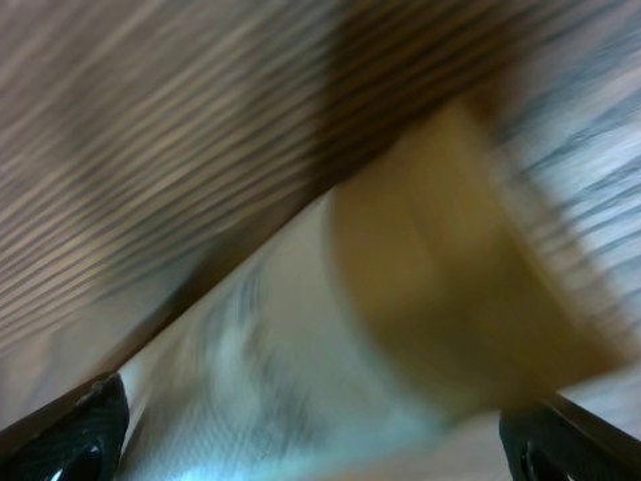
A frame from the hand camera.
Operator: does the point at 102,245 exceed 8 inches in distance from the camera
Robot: No.
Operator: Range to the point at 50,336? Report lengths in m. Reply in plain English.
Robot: From where the picture was taken, the point at 50,336 is about 0.147 meters away.
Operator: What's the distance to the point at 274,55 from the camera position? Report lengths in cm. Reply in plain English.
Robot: The point at 274,55 lies at roughly 8.7 centimeters from the camera.
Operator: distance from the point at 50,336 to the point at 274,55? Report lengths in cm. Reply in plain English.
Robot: The segment joining the point at 50,336 and the point at 274,55 has a length of 12.5 centimeters.
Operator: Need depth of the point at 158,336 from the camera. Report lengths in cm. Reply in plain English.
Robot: Along the camera's viewing axis, the point at 158,336 is 13.4 centimeters out.
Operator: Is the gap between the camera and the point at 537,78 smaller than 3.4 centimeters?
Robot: No.
